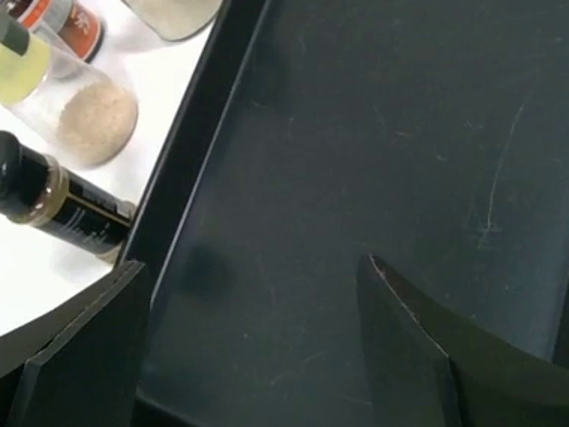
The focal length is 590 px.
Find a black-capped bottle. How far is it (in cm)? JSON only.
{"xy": [8, 179], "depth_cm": 28.6}
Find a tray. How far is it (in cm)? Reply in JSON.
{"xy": [417, 84], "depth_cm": 31.0}
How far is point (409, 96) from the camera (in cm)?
31.0
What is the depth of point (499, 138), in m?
0.276
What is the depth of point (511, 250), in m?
0.253
